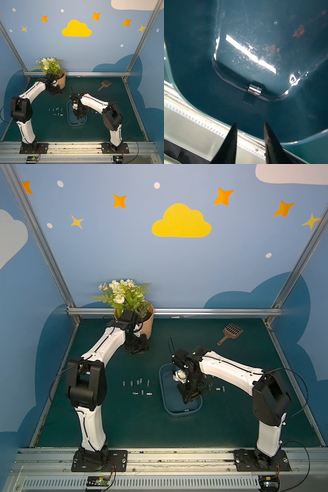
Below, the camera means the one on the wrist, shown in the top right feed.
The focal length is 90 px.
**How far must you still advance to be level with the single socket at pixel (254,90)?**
0.06m.

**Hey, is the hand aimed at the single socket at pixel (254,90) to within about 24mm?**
Yes.

